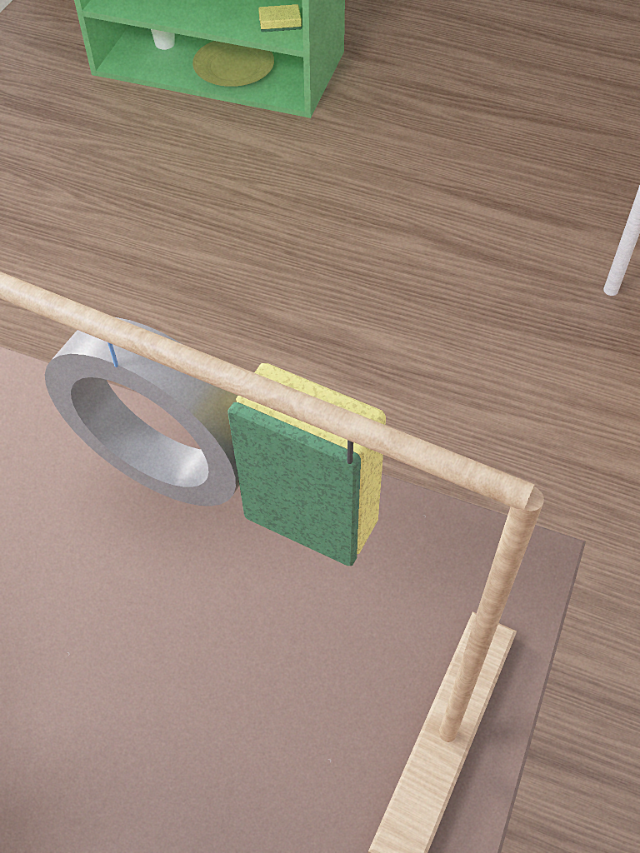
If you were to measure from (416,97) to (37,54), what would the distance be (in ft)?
3.04

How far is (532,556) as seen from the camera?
64.5cm

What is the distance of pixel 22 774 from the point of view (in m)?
0.57

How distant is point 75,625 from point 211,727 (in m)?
0.11

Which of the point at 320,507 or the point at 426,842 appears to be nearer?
the point at 320,507

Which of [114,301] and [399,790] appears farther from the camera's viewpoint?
[114,301]

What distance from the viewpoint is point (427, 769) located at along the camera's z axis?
0.55 m

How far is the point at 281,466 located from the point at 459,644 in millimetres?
251

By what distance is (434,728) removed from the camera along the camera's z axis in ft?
1.86

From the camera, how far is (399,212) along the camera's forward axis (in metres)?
1.99

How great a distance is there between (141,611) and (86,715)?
7.4 centimetres

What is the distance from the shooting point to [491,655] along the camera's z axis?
593 millimetres

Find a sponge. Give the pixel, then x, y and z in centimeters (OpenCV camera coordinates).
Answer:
(306, 472), at (-0.6, 1.9, 39.8)

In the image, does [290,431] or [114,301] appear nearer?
[290,431]

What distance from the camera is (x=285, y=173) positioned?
6.755 feet

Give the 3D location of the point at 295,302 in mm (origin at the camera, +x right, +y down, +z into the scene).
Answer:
(-48, -240, 1847)

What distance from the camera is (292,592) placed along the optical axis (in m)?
0.63

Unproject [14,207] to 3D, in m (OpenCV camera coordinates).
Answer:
(-0.644, -0.463, 2.005)
